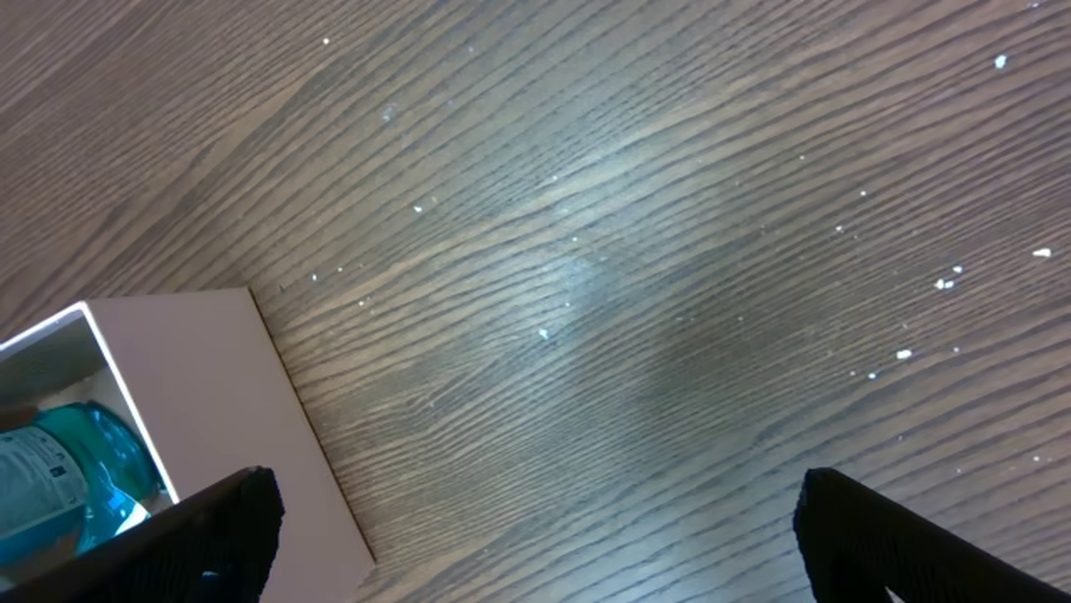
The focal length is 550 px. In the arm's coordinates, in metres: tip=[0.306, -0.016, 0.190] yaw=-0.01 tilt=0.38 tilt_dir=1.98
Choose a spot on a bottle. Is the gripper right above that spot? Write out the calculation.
Bottle: at (79, 476)
Where the gripper would land: (592, 333)
Error right in the image ~ -0.291 m
Error up in the image ~ -0.086 m
Image right, in the arm's axes = (cos(yaw), sin(yaw)) = (cos(-0.01), sin(-0.01)) = (1.000, -0.010)
Image up, in the arm's axes = (-sin(yaw), cos(yaw)) = (0.010, 1.000)
Move = error right * image right + error up * image up = -0.291 * (1.000, -0.010) + (-0.086) * (0.010, 1.000) = (-0.292, -0.083) m
Target = tip + move = (0.306, -0.016) + (-0.292, -0.083) = (0.014, -0.099) m
Distance to move = sqrt((-0.292)**2 + (-0.083)**2) = 0.304 m
Lined up (within 0.02 m)? 0.304 >= 0.02, so no
